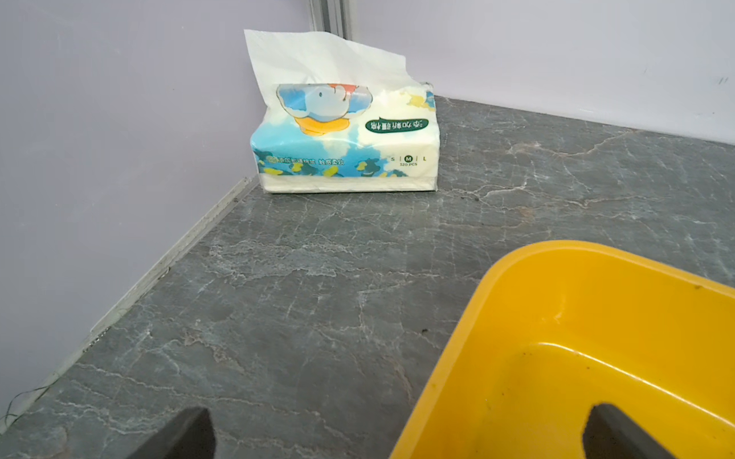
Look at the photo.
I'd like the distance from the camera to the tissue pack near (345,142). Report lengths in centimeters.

Around 27.7 cm.

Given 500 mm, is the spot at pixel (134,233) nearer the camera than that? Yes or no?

Yes

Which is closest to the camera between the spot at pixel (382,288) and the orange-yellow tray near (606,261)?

The orange-yellow tray near (606,261) is nearer.

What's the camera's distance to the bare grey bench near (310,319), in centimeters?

Its depth is about 23.9 cm.

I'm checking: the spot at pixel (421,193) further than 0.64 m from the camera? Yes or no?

No

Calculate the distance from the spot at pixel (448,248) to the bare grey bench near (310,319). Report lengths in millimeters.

Straight line: 104 mm.

